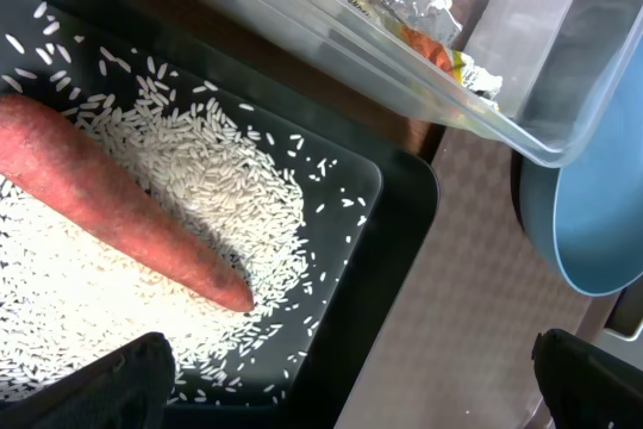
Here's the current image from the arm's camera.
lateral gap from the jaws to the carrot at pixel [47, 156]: 4.0 in to the left
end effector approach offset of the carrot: 2.1 in
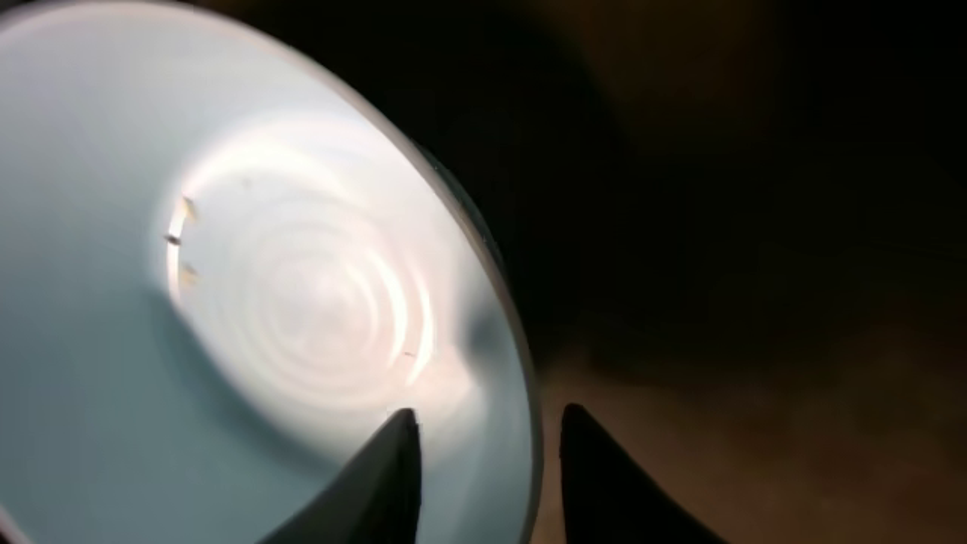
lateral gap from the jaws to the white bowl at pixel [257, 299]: 2.0 in to the left
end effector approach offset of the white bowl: 1.2 in
